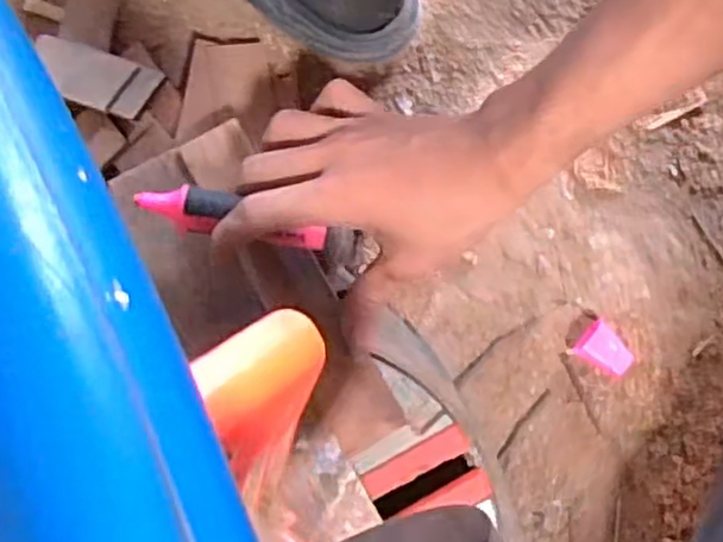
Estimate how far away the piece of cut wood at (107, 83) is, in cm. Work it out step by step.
Opposite edges: (35, 44), (159, 86)
Physical size ≈ 8.1 cm
Size in the image = √((159 − 35)² + (86 − 44)²) = 131 px
Focal length ≈ 790 px
Depth = focal length × physical size ÷ size in the image = 790 × 8.1 ÷ 131 = 48.8 cm
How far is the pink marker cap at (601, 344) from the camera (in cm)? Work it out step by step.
Opposite edges: (581, 332), (630, 368)
Physical size ≈ 3.8 cm
Size in the image = √((630 − 581)² + (368 − 332)²) = 61 px
Depth = focal length × physical size ÷ size in the image = 790 × 3.8 ÷ 61 = 49.2 cm
